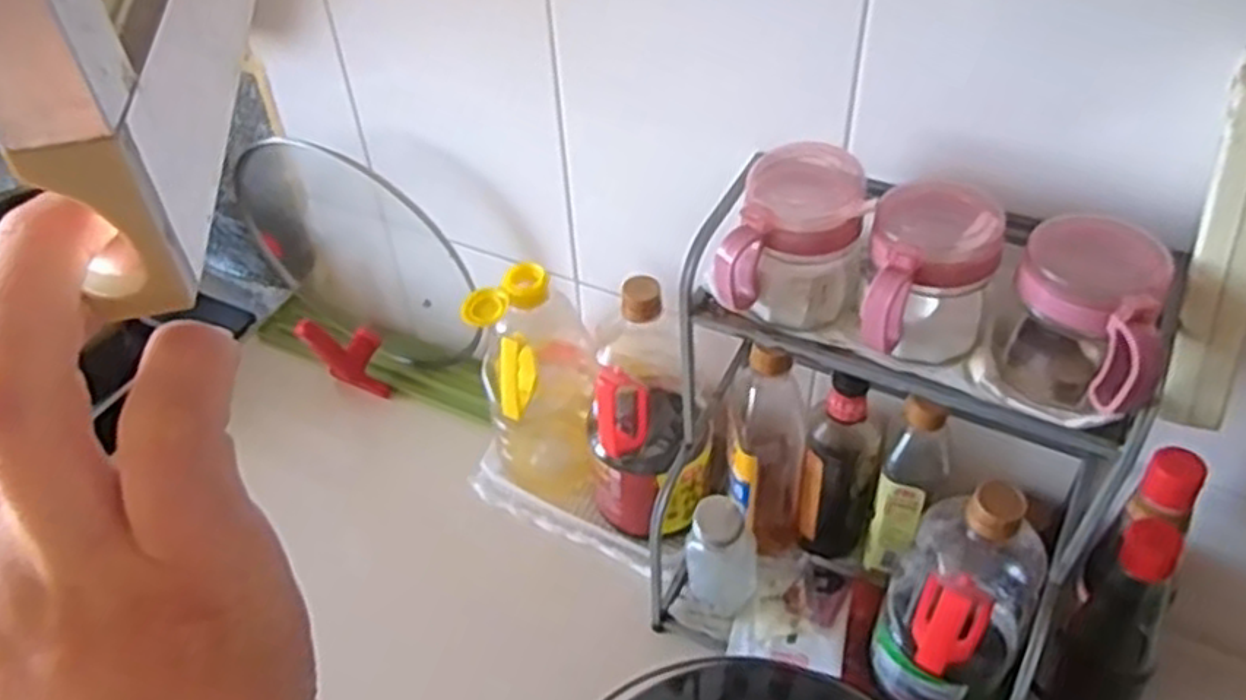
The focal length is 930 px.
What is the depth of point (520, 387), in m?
0.88
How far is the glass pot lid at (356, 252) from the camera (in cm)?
108.4
